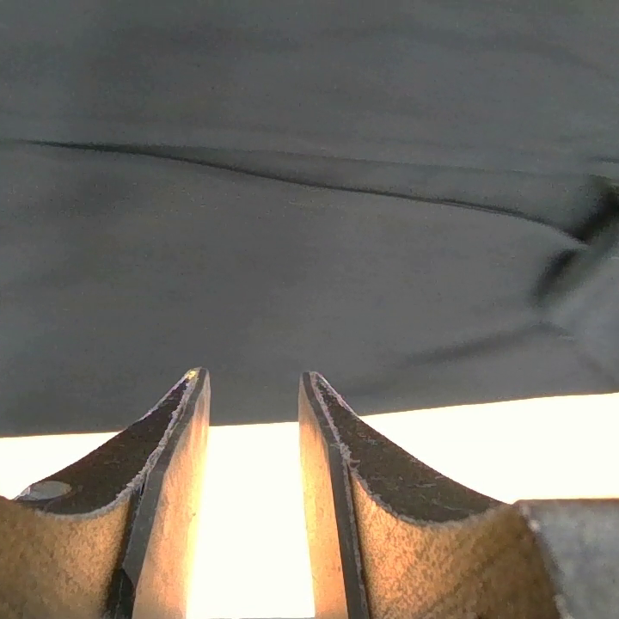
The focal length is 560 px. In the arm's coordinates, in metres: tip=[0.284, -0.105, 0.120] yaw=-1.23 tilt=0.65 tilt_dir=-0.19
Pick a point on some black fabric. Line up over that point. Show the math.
Black fabric: pixel (296, 179)
Spot straight below the gripper: (165, 280)
Gap right in the picture: about 0.062 m
Gap up in the picture: about 0.043 m
Picture right, in the arm's axes = (cos(yaw), sin(yaw)) = (cos(-1.23), sin(-1.23)) = (0.334, -0.942)
Picture up, in the arm's axes = (-sin(yaw), cos(yaw)) = (0.942, 0.334)
Move = gap right * picture right + gap up * picture up = 0.062 * (0.334, -0.942) + 0.043 * (0.942, 0.334) = (0.061, -0.044) m
New position = tip + move = (0.284, -0.105) + (0.061, -0.044) = (0.345, -0.149) m
Length of the move = sqrt(0.061^2 + (-0.044)^2) = 0.075 m
Lined up already (within 0.02 m)? 0.075 >= 0.02, so no
